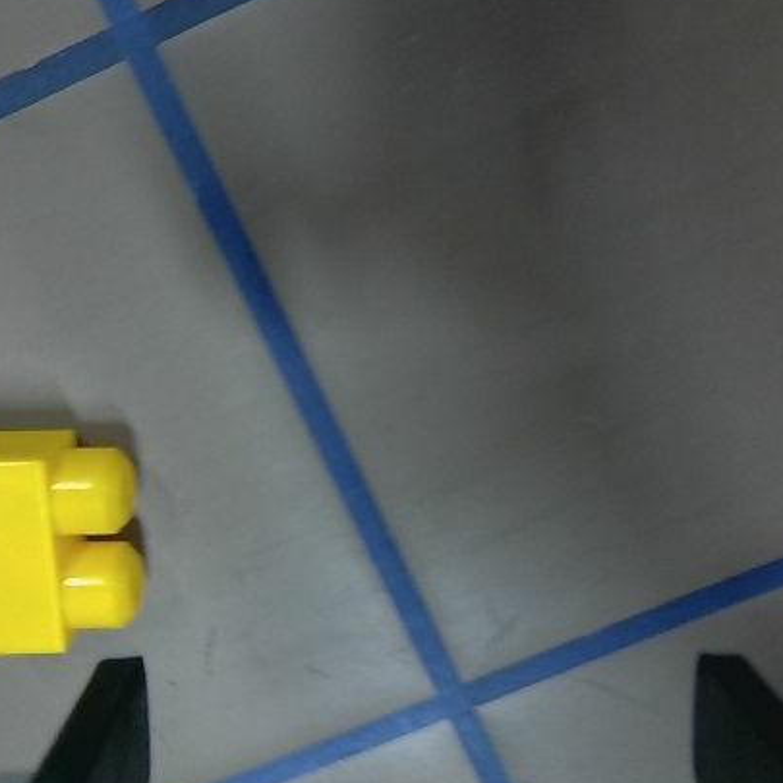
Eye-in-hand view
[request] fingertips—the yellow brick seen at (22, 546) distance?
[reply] Estimated at 149 millimeters.
